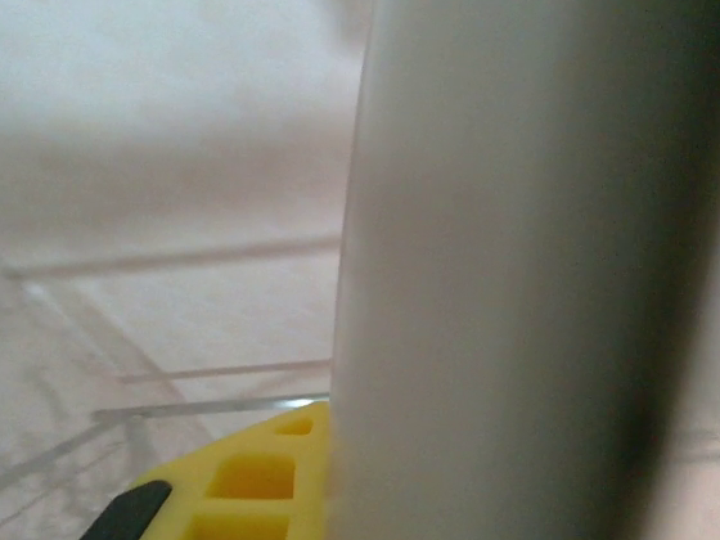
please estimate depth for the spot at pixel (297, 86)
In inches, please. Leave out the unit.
14.4
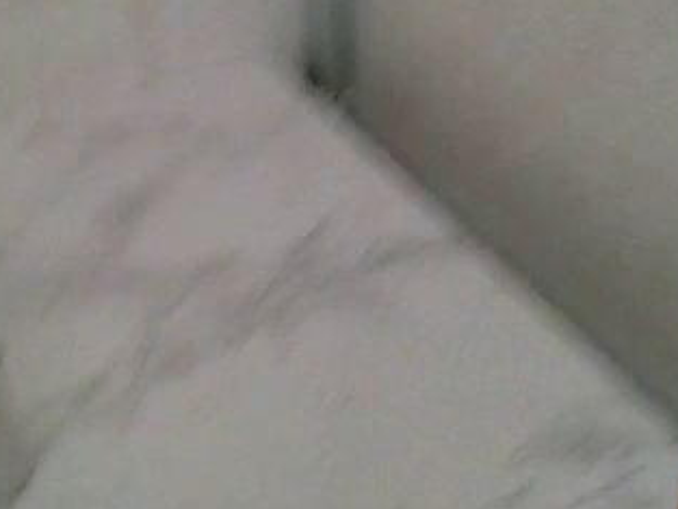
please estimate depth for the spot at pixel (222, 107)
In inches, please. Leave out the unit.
20.6
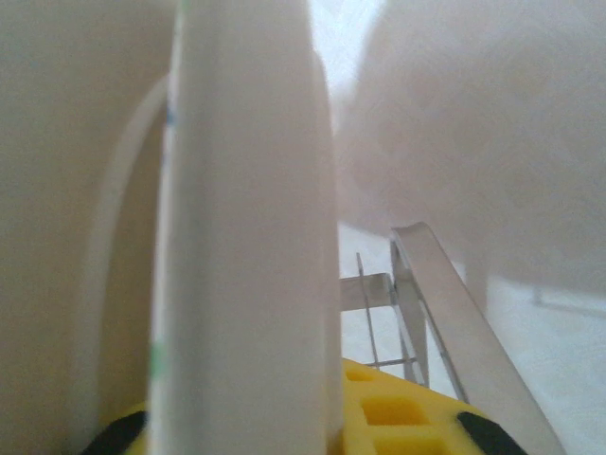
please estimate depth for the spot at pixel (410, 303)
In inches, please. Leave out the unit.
10.1
